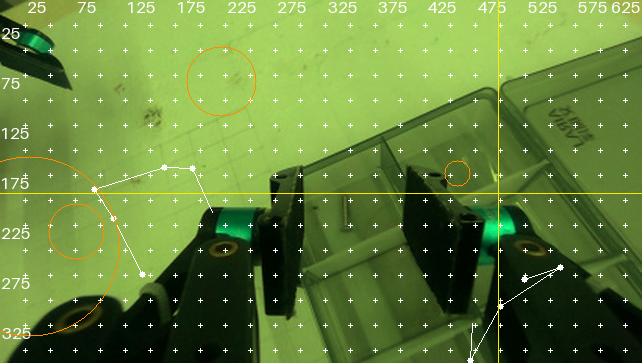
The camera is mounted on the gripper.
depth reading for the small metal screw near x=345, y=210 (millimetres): 201
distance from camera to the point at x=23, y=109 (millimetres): 294
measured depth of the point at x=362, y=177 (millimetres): 207
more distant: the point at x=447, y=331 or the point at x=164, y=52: point at x=164, y=52
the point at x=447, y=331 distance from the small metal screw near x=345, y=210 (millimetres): 83
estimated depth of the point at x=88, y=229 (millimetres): 232
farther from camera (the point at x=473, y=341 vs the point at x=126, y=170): point at x=126, y=170
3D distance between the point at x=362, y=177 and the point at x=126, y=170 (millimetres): 177
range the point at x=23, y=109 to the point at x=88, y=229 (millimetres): 155
